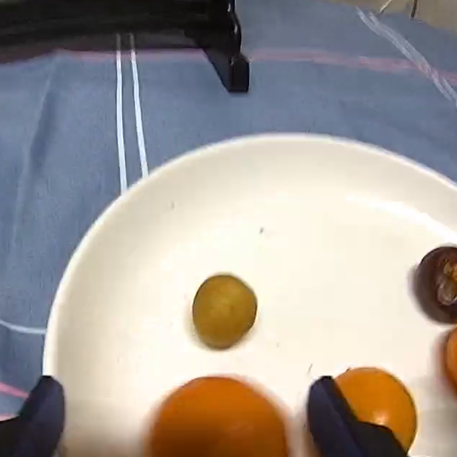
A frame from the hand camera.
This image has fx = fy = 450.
- Pulling the black stand @ 33,19 toward the side edge of the photo it's farthest from: left or right?
= right
- If this image were displayed normally, would the part of the white plate @ 329,185 show up on the left or right half?
= right
